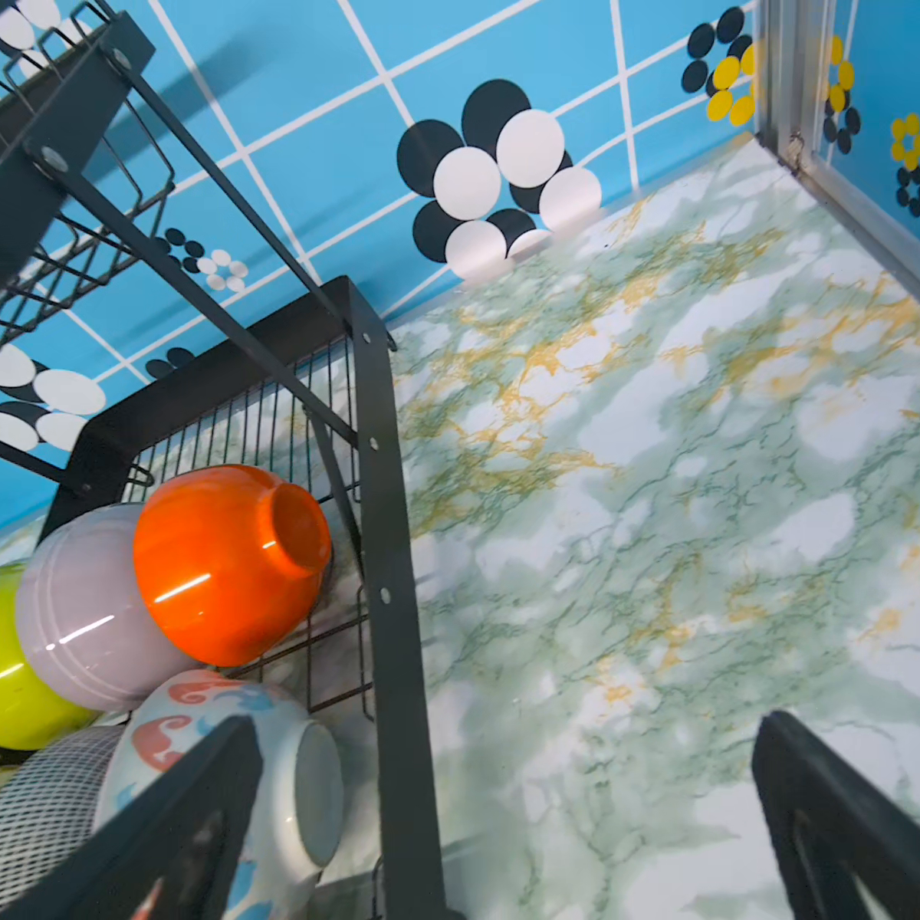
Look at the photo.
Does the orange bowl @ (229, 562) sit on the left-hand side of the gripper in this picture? yes
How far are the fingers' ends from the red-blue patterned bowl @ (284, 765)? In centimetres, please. 16 centimeters
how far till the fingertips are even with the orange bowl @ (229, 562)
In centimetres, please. 14 centimeters
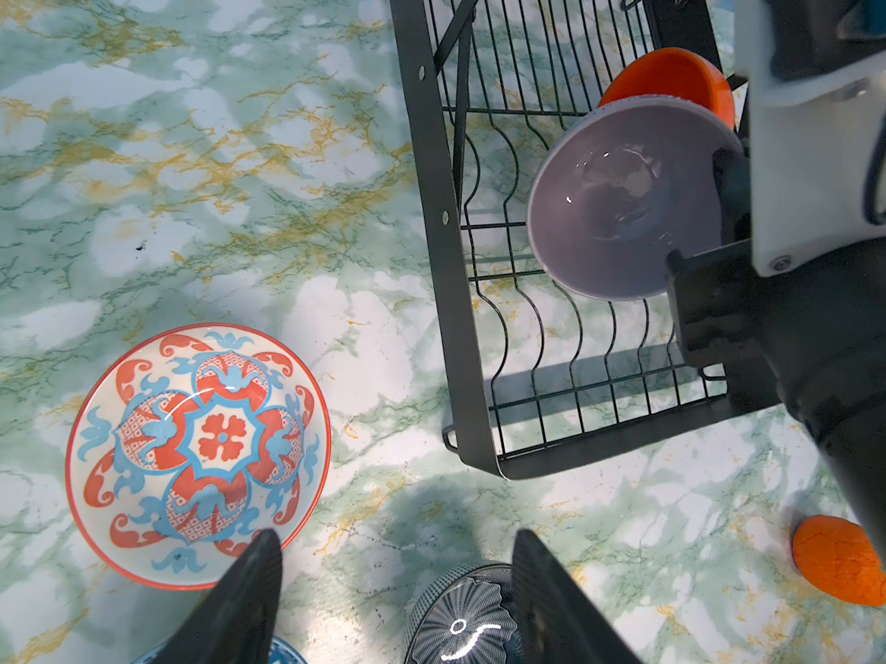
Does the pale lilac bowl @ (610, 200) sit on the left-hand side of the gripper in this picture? no
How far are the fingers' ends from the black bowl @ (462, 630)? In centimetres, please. 23 centimeters
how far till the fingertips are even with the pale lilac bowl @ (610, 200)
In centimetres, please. 21 centimeters
